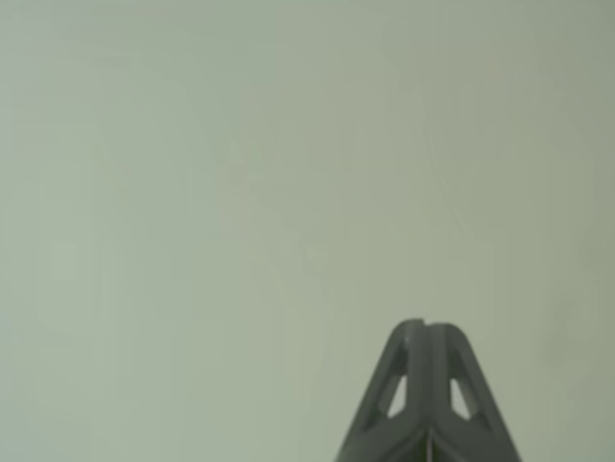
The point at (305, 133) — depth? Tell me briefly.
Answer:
Depth: 0.829 metres.
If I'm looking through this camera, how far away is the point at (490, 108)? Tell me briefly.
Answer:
0.792 metres or so.
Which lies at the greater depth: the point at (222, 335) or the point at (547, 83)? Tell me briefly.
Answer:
The point at (222, 335), by depth.
